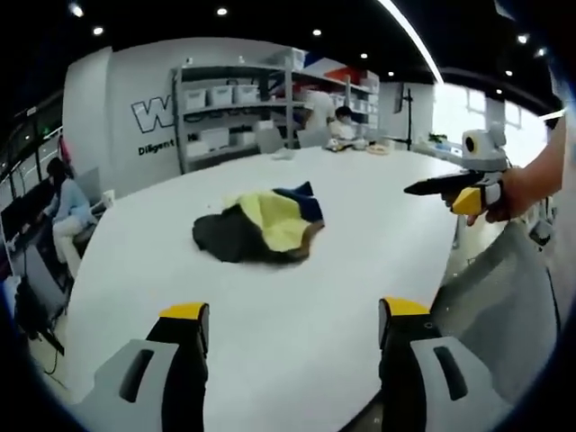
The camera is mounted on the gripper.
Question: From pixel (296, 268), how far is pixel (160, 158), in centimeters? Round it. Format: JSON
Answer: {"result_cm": 265}

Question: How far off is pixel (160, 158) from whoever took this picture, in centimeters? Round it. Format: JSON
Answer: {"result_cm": 208}

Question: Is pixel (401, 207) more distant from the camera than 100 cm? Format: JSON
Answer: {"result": false}

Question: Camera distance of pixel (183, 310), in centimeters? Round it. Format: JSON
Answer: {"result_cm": 8}

